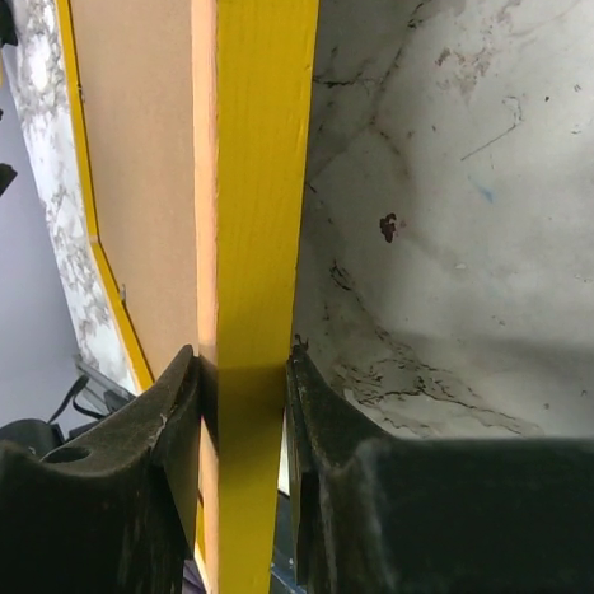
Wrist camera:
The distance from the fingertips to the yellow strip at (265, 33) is 3 inches.
